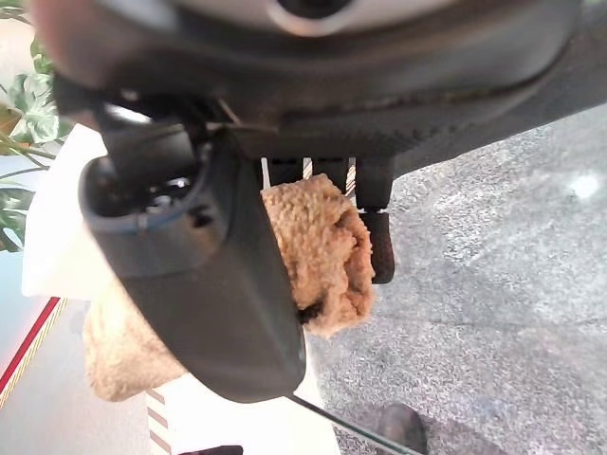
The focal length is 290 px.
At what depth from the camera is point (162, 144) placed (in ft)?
0.172

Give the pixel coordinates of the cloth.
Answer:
[327, 250]

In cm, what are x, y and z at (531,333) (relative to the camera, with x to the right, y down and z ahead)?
(30.9, 13.2, 38.6)

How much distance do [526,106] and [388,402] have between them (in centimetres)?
46.9

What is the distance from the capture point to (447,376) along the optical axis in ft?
1.387

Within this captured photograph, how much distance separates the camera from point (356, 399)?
48.3 centimetres

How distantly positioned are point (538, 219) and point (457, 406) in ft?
0.978

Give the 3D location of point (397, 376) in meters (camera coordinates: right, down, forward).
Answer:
(0.153, 0.225, 0.457)

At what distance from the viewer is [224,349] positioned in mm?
75

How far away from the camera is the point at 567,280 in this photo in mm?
384

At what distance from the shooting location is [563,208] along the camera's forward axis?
1.363 feet

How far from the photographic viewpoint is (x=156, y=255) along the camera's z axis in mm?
55

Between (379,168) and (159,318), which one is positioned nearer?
(159,318)

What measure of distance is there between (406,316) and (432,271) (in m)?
0.087

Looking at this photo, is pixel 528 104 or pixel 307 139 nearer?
pixel 307 139

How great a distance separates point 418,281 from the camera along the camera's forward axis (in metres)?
0.492

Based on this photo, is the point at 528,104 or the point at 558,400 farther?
the point at 558,400

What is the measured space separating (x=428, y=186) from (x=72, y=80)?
57.9 centimetres
